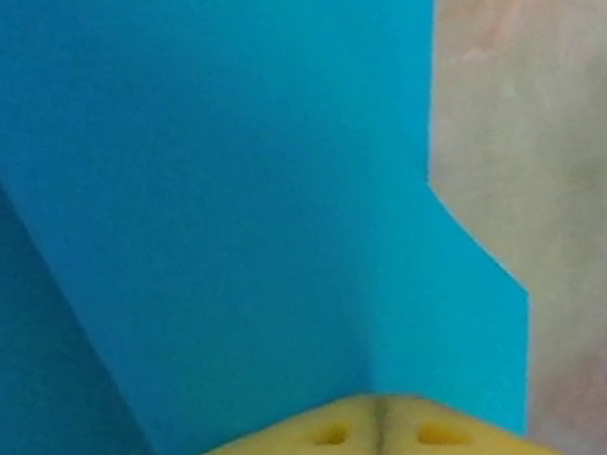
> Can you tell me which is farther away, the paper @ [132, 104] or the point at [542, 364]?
The point at [542, 364].
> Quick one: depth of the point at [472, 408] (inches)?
About 4.3 inches.
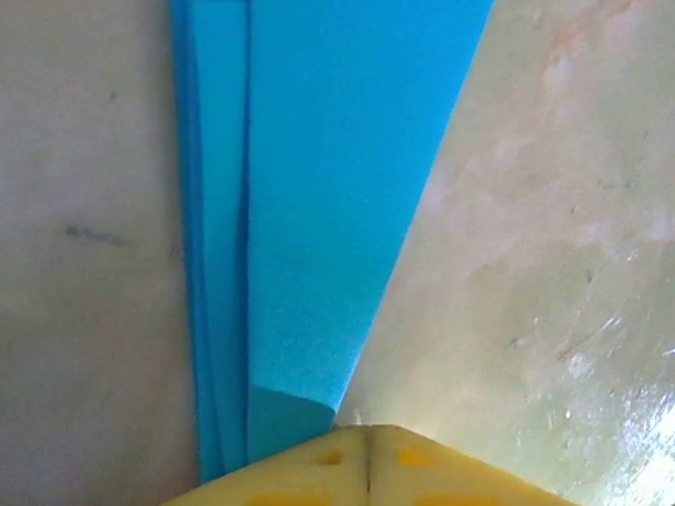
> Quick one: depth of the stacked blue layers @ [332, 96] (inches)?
About 3.0 inches.
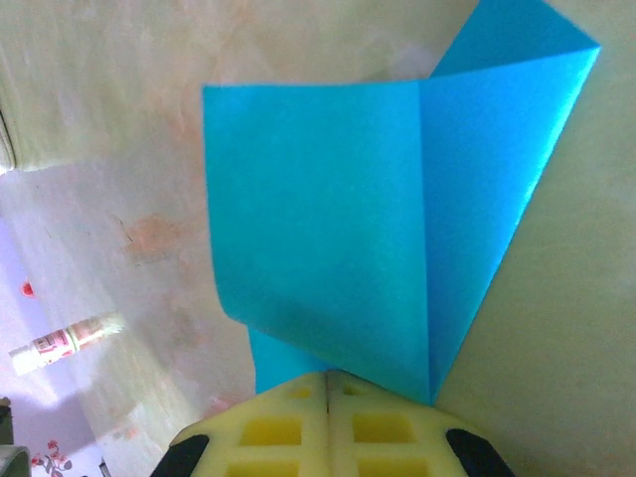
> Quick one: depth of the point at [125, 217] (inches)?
About 6.5 inches.
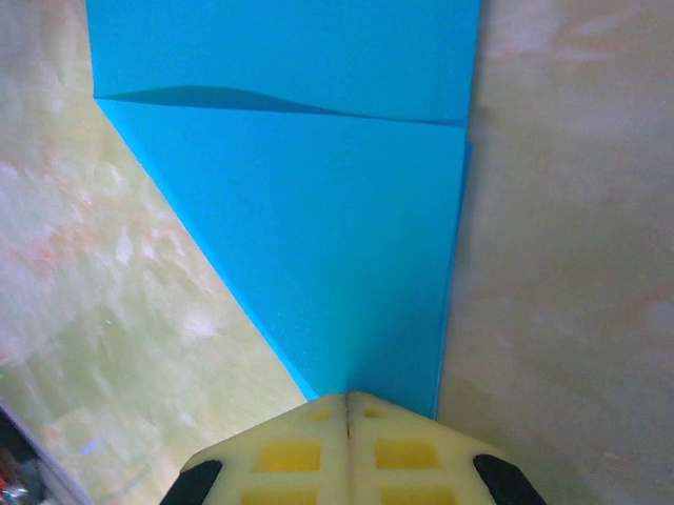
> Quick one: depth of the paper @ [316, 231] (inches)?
About 3.3 inches.
